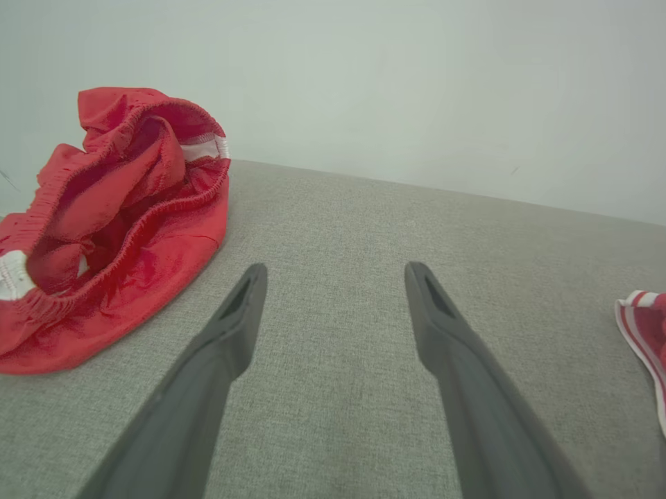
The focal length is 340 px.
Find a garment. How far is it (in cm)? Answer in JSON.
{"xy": [86, 260], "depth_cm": 20.9}
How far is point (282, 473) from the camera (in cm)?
15.8
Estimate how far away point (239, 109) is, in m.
0.58
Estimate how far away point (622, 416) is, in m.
0.19
